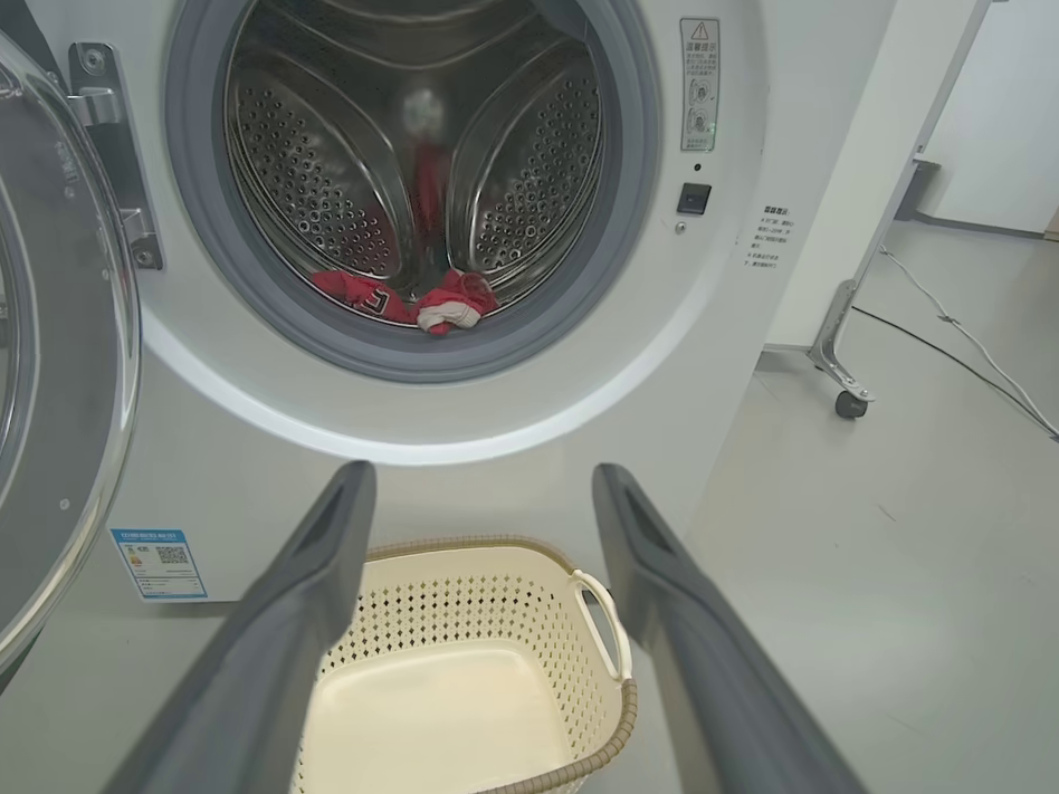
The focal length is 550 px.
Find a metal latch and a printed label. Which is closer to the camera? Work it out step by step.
Metal latch: at (98, 101), depth ≈ 29.6 cm
Printed label: at (153, 551), depth ≈ 48.6 cm
Depths: 29.6 < 48.6
Closer: metal latch
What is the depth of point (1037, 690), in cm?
57.4
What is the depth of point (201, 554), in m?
0.494
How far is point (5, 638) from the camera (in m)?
0.195
